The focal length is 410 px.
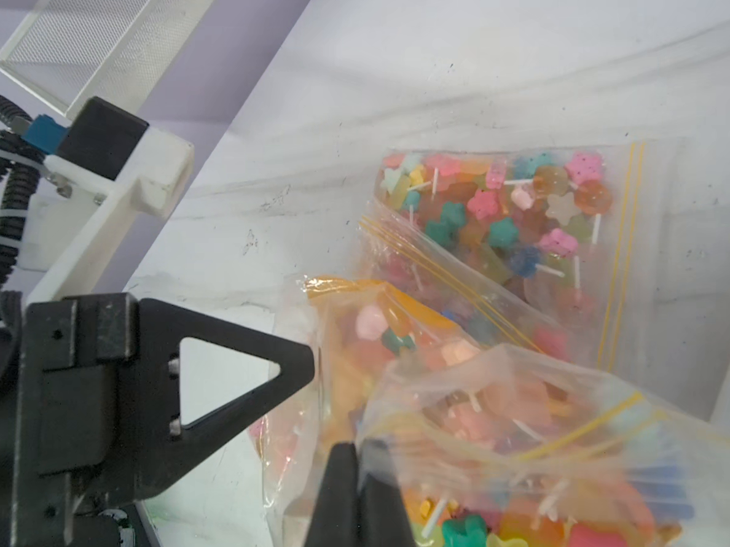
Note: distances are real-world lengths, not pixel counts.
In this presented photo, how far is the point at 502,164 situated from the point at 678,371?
0.160 metres

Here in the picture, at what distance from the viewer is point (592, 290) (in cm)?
26.4

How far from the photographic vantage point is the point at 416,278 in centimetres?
31.5

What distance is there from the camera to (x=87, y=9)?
0.389 m

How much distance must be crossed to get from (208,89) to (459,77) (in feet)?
1.204

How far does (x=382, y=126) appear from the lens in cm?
40.8

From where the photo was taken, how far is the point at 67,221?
0.160 metres

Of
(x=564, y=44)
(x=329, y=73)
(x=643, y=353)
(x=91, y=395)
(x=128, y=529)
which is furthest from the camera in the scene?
(x=329, y=73)

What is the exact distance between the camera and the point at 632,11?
0.314 m

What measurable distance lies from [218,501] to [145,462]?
0.239m

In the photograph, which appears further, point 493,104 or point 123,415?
point 493,104

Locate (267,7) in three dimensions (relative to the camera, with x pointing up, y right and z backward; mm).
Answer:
(363, -143, -563)

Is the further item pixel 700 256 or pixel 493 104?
pixel 493 104

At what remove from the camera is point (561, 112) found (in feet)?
1.036

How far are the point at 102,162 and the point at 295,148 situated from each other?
0.320m

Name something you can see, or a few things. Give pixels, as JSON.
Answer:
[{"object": "bag", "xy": [525, 476]}]

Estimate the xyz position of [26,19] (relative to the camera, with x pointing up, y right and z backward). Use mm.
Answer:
(240, -343, -383)

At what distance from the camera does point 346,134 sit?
42.9 cm
